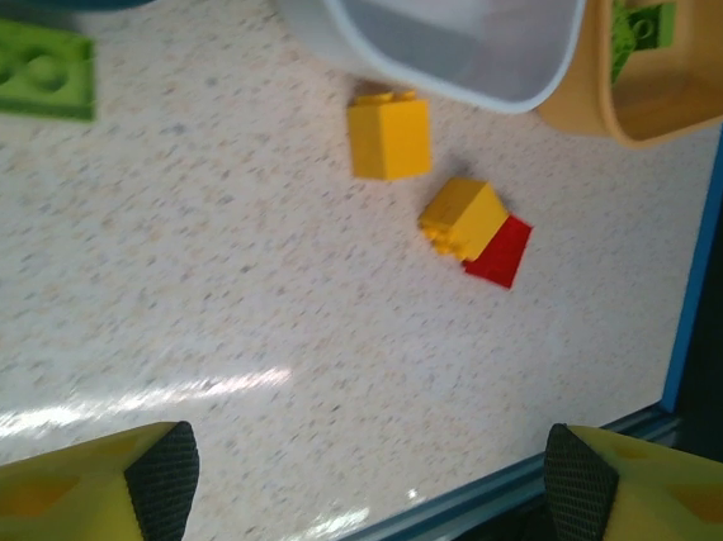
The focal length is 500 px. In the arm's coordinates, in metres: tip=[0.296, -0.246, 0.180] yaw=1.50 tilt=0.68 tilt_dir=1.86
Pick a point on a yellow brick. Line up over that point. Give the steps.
Yellow brick: at (388, 136)
Going straight down, the gripper lands at: (151, 271)
Gap right in the picture ~ 0.111 m
Gap up in the picture ~ 0.059 m
Picture right, in the arm's axes = (cos(yaw), sin(yaw)) = (cos(1.50), sin(1.50)) = (0.071, 0.997)
Picture up, in the arm's axes = (-sin(yaw), cos(yaw)) = (-0.997, 0.071)
Move = gap right * picture right + gap up * picture up = 0.111 * (0.071, 0.997) + 0.059 * (-0.997, 0.071) = (-0.051, 0.115) m
Goal = tip + move = (0.296, -0.246) + (-0.051, 0.115) = (0.245, -0.131) m
Length of the move = sqrt((-0.051)**2 + 0.115**2) = 0.126 m
Lined up already (within 0.02 m)? 0.126 >= 0.02, so no
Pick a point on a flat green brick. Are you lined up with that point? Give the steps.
Flat green brick: at (22, 69)
Going straight down, the gripper lands at: (151, 271)
Gap right in the picture ~ -0.038 m
Gap up in the picture ~ 0.083 m
Picture right, in the arm's axes = (cos(yaw), sin(yaw)) = (cos(1.50), sin(1.50)) = (0.071, 0.997)
Picture up, in the arm's axes = (-sin(yaw), cos(yaw)) = (-0.997, 0.071)
Move = gap right * picture right + gap up * picture up = -0.038 * (0.071, 0.997) + 0.083 * (-0.997, 0.071) = (-0.085, -0.032) m
Goal = tip + move = (0.296, -0.246) + (-0.085, -0.032) = (0.211, -0.278) m
Length of the move = sqrt((-0.085)**2 + (-0.032)**2) = 0.091 m
Lined up (within 0.02 m)? 0.091 >= 0.02, so no
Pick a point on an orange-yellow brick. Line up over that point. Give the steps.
Orange-yellow brick: at (464, 216)
Going straight down, the gripper lands at: (151, 271)
Gap right in the picture ~ 0.169 m
Gap up in the picture ~ 0.013 m
Picture right, in the arm's axes = (cos(yaw), sin(yaw)) = (cos(1.50), sin(1.50)) = (0.071, 0.997)
Picture up, in the arm's axes = (-sin(yaw), cos(yaw)) = (-0.997, 0.071)
Move = gap right * picture right + gap up * picture up = 0.169 * (0.071, 0.997) + 0.013 * (-0.997, 0.071) = (-0.001, 0.169) m
Goal = tip + move = (0.296, -0.246) + (-0.001, 0.169) = (0.295, -0.077) m
Length of the move = sqrt((-0.001)**2 + 0.169**2) = 0.169 m
Lined up already (within 0.02 m)? 0.169 >= 0.02, so no
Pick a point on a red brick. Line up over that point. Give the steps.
Red brick: at (502, 254)
Going straight down, the gripper lands at: (151, 271)
Gap right in the picture ~ 0.217 m
Gap up in the picture ~ -0.018 m, ignoring height (the point only appears above the landing spot because of the viewpoint)
Picture right, in the arm's axes = (cos(yaw), sin(yaw)) = (cos(1.50), sin(1.50)) = (0.071, 0.997)
Picture up, in the arm's axes = (-sin(yaw), cos(yaw)) = (-0.997, 0.071)
Move = gap right * picture right + gap up * picture up = 0.217 * (0.071, 0.997) + (-0.018) * (-0.997, 0.071) = (0.033, 0.215) m
Goal = tip + move = (0.296, -0.246) + (0.033, 0.215) = (0.329, -0.031) m
Length of the move = sqrt(0.033**2 + 0.215**2) = 0.218 m
Lined up already (within 0.02 m)? 0.218 >= 0.02, so no
